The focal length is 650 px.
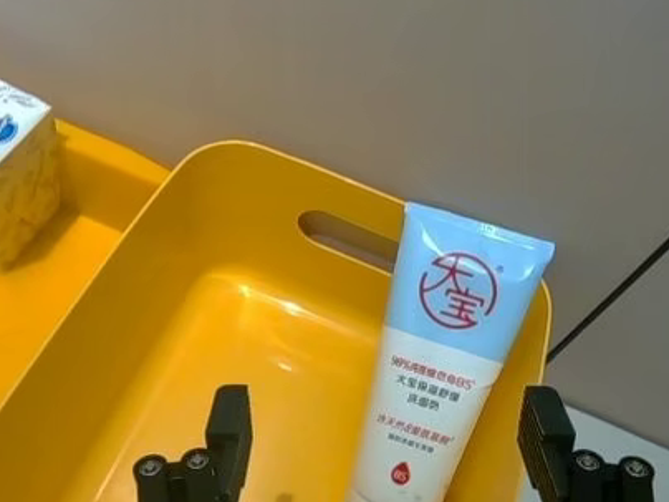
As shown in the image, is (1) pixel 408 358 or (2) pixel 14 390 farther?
(1) pixel 408 358

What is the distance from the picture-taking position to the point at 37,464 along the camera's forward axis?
28.9cm

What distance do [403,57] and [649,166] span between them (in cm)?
11.2

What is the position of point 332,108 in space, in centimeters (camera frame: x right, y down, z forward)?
(-0.1, -6.7, 31.2)

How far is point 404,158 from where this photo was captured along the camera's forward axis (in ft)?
1.046

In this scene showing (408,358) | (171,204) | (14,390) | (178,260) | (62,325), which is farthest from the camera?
(178,260)

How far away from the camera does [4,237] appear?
1.226ft

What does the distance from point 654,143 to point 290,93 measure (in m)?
0.163

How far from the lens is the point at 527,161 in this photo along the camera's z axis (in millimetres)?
291

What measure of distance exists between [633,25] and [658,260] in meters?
0.123

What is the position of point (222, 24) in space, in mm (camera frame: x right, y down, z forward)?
(-51, -103, 300)

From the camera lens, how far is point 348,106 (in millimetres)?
308

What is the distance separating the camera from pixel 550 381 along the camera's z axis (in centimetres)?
41.7

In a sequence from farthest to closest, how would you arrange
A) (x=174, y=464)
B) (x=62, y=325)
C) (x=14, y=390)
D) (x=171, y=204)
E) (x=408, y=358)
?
(x=171, y=204), (x=408, y=358), (x=62, y=325), (x=14, y=390), (x=174, y=464)

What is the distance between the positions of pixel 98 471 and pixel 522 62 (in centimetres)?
29.1

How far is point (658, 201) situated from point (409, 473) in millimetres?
168

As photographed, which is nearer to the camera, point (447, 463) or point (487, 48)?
point (487, 48)

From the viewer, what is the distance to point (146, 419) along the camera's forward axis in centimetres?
37.1

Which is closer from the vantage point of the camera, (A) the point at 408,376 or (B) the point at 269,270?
(A) the point at 408,376

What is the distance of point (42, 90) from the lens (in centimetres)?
38.7

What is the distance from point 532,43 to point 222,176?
177 mm

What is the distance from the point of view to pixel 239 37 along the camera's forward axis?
30.2cm

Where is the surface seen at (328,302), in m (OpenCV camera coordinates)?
(-0.004, 0.033, 0.419)
